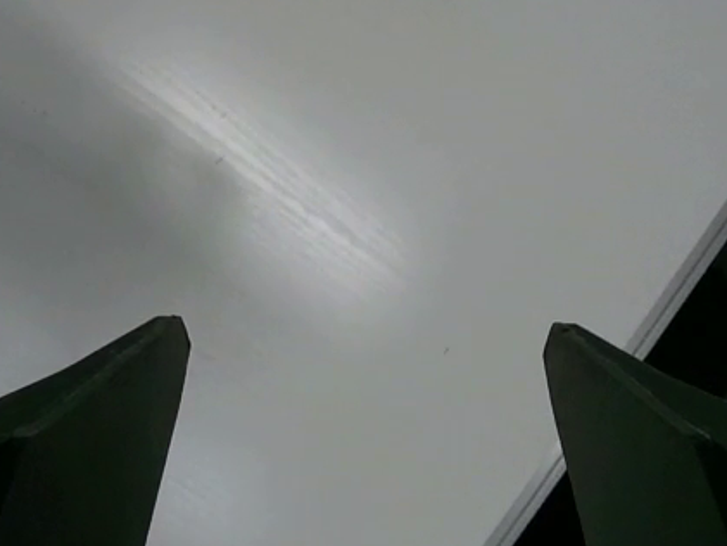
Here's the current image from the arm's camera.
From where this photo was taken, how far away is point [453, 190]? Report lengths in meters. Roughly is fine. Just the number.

0.43

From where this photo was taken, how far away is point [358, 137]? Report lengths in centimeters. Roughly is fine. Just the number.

41

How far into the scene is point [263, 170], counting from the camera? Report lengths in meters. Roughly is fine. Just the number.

0.39

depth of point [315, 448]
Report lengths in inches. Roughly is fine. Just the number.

17

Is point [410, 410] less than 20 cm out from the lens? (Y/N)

N

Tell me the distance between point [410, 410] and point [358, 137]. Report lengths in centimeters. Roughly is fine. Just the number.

18

